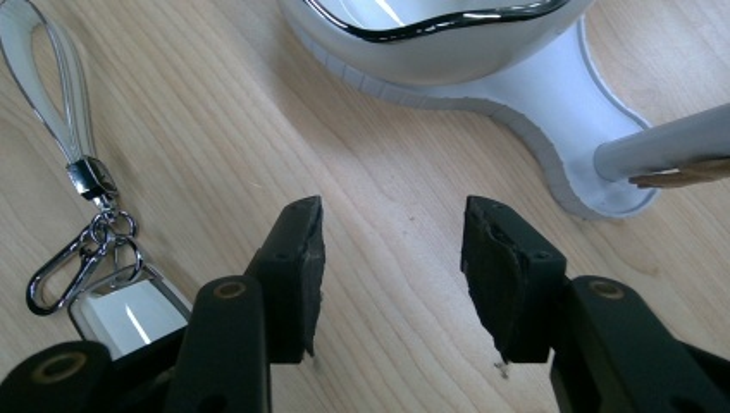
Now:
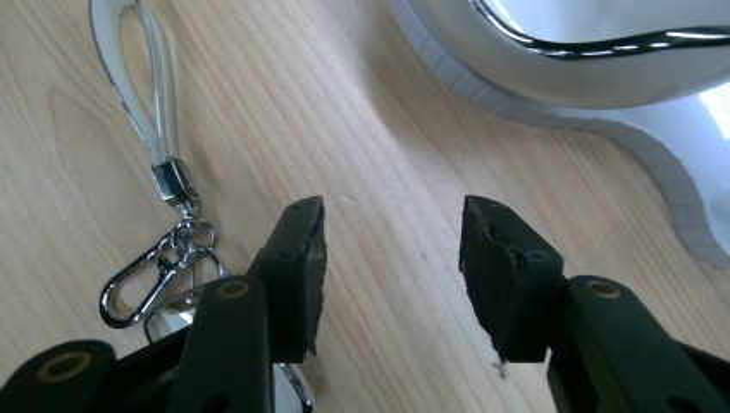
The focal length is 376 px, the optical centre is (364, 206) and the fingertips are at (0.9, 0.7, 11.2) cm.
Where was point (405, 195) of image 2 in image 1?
[308, 177]
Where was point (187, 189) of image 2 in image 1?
[103, 184]
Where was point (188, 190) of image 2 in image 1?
[103, 184]
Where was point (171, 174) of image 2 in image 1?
[85, 171]
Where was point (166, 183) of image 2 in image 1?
[81, 179]
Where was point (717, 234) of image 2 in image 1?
[576, 189]
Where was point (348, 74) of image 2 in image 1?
[249, 74]
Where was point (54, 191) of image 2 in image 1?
out of view
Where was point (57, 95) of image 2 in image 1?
out of view
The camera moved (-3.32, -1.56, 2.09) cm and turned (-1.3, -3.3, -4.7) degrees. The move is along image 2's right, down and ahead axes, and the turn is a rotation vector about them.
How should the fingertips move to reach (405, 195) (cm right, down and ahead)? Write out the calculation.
Match in image 1: (308, 177)
Lens distortion: small
With the camera's turn undone = (308, 177) rotated by (1.3, 3.3, 4.7) degrees = (333, 165)
Shift in x = 333 - 405 = -72 px
Pixels from centre = 333 - 364 = -31 px
Depth = (focal length · move right - pixels from centre · move ahead) / shift = (376 · (-3.32) - (-31) · 2.09) / (-72) = (-1248.32 - (-64.79)) / (-72) = -1183.53 / (-72) = 16.4 cm
Right of the camera = (x - centre x) · depth / focal length = (405 - 364) · 16.4 / 376 = 1.8 cm
Down from the camera = (y - centre y) · depth / focal length = (195 - 206) · 16.4 / 376 = -0.5 cm
Offset = (right, down, depth) - fingertips = (1.8, -0.5, 16.4) - (0.9, 0.7, 11.2) = (0.9, -1.2, 5.2) cm
Is that point where the fingertips would close? no
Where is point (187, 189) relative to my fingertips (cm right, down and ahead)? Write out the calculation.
Match in image 1: (103, 184)
Lens distortion: small
With the camera's turn undone = (103, 184) rotated by (1.3, 3.3, 4.7) degrees = (136, 157)
Shift in x = 136 - 187 = -51 px
Pixels from centre = 136 - 364 = -228 px
Depth = (focal length · move right - pixels from centre · move ahead) / shift = (376 · (-3.32) - (-228) · 2.09) / (-51) = (-1248.32 - (-476.52)) / (-51) = -771.8 / (-51) = 15.1 cm
Right of the camera = (x - centre x) · depth / focal length = (187 - 364) · 15.1 / 376 = -7.1 cm
Down from the camera = (y - centre y) · depth / focal length = (189 - 206) · 15.1 / 376 = -0.7 cm
Offset = (right, down, depth) - fingertips = (-7.1, -0.7, 15.1) - (0.9, 0.7, 11.2) = (-8.0, -1.4, 3.9) cm
Is that point where the fingertips would close? no
